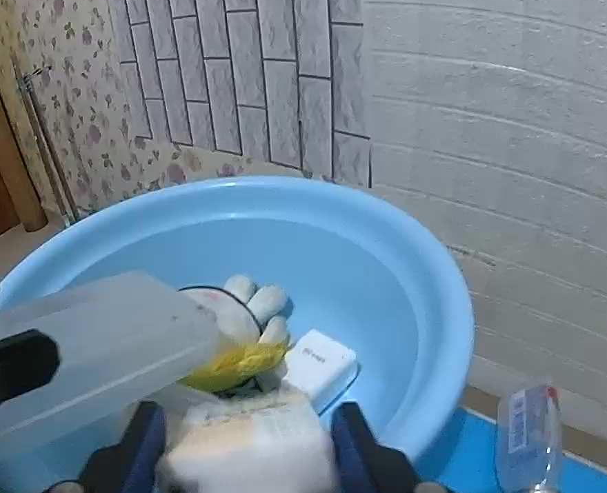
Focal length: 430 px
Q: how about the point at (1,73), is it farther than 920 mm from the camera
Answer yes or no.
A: yes
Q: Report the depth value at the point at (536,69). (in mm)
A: about 472 mm
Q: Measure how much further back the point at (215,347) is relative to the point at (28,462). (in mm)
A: about 53 mm
